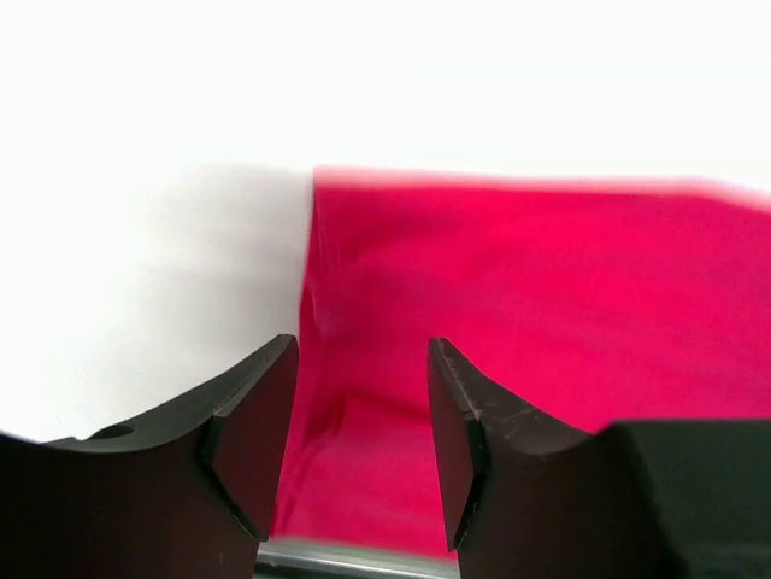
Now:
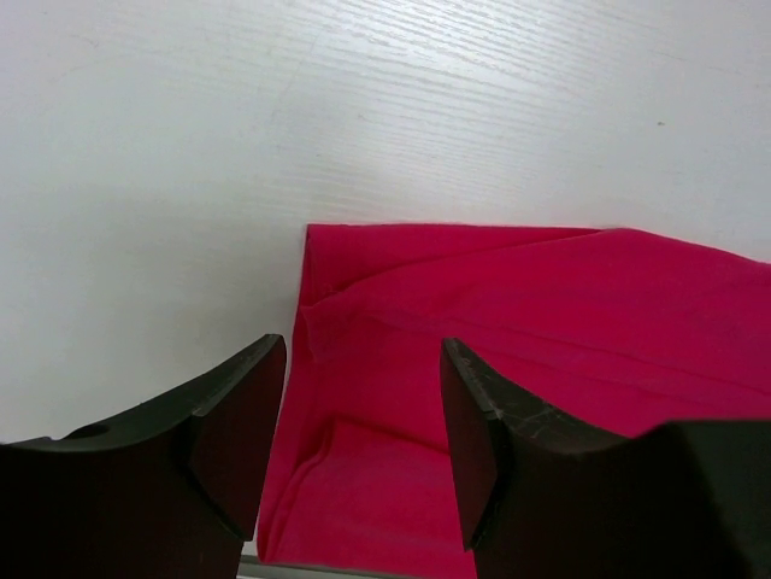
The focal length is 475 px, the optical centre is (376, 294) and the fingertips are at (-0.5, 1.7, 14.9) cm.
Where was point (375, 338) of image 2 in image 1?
[385, 306]
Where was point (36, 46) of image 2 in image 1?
out of view
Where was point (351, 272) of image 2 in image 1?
[360, 235]
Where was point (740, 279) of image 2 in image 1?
out of view
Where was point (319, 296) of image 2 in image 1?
[327, 262]
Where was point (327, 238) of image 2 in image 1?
[335, 197]
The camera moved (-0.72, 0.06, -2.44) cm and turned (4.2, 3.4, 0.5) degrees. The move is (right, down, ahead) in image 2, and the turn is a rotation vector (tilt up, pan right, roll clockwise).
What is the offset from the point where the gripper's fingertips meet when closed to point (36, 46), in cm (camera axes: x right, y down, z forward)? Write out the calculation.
Same point in image 1: out of view, so can't triangulate
Depth by eye ~ 19.6 cm
Right of the camera ~ -14.2 cm
Down from the camera ~ -10.4 cm
Offset = (right, down, depth) - fingertips = (-14.2, -10.4, 19.6) - (-0.5, 1.7, 14.9) = (-13.7, -12.1, 4.7) cm
Between the fingers? no
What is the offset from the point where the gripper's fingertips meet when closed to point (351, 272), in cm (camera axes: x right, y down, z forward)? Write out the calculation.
Same point in image 1: (360, 235)
Lens distortion: small
Corrected for the turn = (360, 235) rotated by (-4.2, -3.4, -0.5) degrees = (332, 270)
Disparity in x = 332 - 351 = -19 px
Pixels from centre = 332 - 376 = -44 px
Depth = (focal length * move right - pixels from centre * move ahead) / disparity = (475 * (-0.72) - (-44) * (-2.44)) / (-19) = (-342 - 107.36) / (-19) = -449.36 / (-19) = 23.7 cm
Right of the camera = (x - centre x) * depth / focal length = (351 - 376) * 23.7 / 475 = -1.2 cm
Down from the camera = (y - centre y) * depth / focal length = (272 - 294) * 23.7 / 475 = -1.1 cm
Offset = (right, down, depth) - fingertips = (-1.2, -1.1, 23.7) - (-0.5, 1.7, 14.9) = (-0.7, -2.8, 8.8) cm
Between the fingers? no
